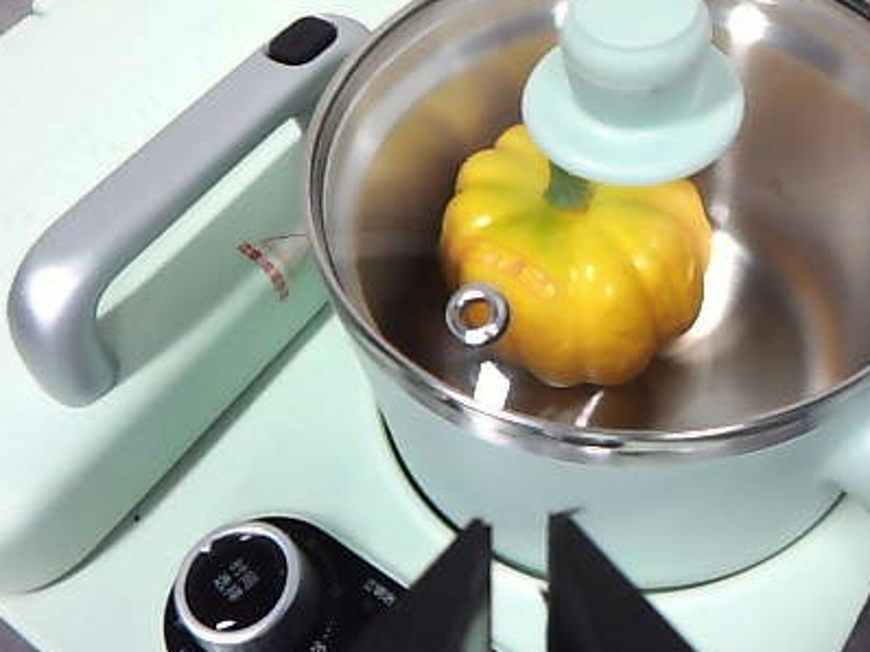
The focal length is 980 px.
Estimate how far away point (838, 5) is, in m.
0.257
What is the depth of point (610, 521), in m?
0.227
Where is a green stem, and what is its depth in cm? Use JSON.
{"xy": [565, 198], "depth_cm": 27.5}
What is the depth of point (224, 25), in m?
0.361
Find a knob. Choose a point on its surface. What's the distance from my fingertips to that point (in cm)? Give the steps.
Where the fingertips would meet: at (523, 550), depth ≈ 12.3 cm
Knob: at (248, 591), depth ≈ 25.3 cm
Forward = object depth - fingertip depth = 25.3 - 12.3 = 13.0 cm
Right of the fingertips ≈ -6.9 cm
Down from the fingertips ≈ 4.1 cm
Total distance = √(forward² + right² + down²) = √(13.0² + (-6.9)² + 4.1²) = 15.3 cm
